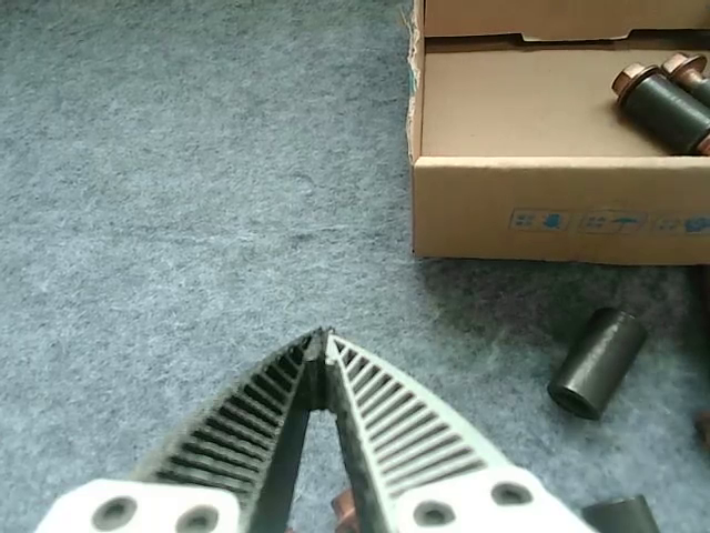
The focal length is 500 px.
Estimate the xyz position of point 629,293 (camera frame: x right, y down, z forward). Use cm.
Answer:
(10.1, 1.0, 18.5)

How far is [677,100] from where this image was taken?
20.1cm

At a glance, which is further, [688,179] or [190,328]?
[190,328]

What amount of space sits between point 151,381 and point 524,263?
0.15 m

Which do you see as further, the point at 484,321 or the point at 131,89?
the point at 131,89

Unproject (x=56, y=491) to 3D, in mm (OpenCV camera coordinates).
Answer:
(-105, 79, 176)

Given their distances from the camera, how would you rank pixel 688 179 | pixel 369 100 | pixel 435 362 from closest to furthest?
pixel 688 179 < pixel 435 362 < pixel 369 100

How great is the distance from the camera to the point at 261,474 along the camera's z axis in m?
0.08

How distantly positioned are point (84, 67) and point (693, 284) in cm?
32.9

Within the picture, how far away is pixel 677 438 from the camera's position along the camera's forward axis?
16.0 centimetres

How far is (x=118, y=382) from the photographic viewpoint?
0.19 m

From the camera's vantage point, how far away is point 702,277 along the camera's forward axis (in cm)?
18.4

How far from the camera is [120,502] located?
7.0 cm

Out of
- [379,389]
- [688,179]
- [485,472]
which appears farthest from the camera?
[688,179]

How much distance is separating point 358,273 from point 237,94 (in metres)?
0.13

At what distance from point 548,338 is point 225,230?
0.461 feet

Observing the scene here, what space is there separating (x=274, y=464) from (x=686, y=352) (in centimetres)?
15.4

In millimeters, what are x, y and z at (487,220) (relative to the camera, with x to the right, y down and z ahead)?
(44, -15, 168)

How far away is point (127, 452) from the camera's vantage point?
179mm

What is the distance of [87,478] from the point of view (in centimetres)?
17.7

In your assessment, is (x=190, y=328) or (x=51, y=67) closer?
(x=190, y=328)

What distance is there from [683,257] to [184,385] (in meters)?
0.19

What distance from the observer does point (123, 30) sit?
309mm
